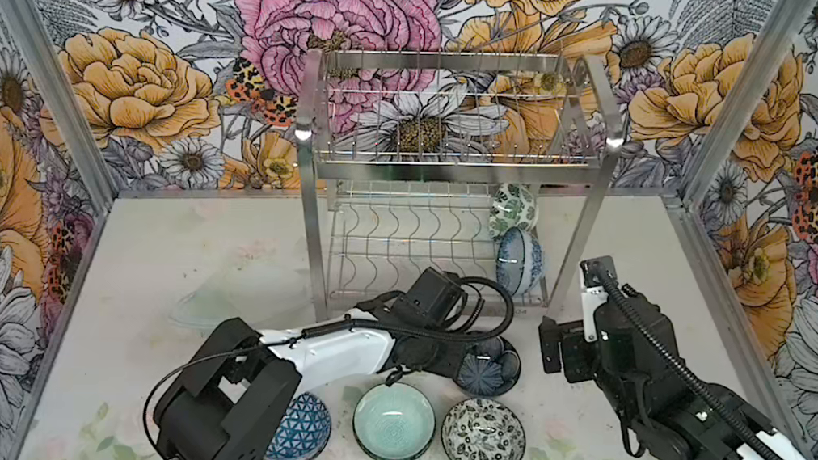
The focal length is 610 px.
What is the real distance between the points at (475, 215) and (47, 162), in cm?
76.0
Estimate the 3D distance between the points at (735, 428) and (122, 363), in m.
0.84
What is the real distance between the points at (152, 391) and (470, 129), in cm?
80.4
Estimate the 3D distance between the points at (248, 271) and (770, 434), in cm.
82.3
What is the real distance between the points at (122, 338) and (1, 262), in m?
0.21
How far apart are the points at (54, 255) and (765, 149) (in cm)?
124.3
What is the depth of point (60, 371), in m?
0.97
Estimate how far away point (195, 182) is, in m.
1.25
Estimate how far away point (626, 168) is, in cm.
124.5
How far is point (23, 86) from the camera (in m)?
0.98
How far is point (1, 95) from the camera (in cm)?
92.0
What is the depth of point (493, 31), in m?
1.01
